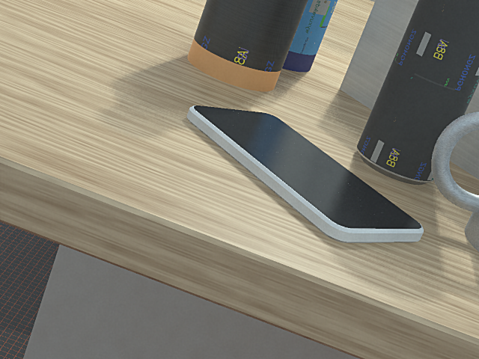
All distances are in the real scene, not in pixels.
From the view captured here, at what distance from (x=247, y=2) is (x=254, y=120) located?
4.19 inches

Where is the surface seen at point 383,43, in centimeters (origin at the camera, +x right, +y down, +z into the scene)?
(10.8, -10.2, 73.9)

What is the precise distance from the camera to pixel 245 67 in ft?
2.194

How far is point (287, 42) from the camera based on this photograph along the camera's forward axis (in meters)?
0.677

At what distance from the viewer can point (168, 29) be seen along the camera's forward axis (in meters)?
0.753

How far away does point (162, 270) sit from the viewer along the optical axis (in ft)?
1.444

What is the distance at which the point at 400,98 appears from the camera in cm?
59.0

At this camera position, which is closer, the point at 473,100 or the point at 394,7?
the point at 473,100

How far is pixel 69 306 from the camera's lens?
147.0cm

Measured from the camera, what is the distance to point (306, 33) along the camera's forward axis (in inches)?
29.90

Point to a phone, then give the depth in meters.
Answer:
(306, 177), 0.525 meters

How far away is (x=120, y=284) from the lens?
1.448m

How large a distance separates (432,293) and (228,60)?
0.864 ft

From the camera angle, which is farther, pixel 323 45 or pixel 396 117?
pixel 323 45

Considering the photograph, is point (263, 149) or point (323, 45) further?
point (323, 45)

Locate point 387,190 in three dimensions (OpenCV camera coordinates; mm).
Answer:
(87, 6, 581)

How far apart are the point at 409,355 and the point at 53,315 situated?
1.106m

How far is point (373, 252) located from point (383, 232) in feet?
0.049
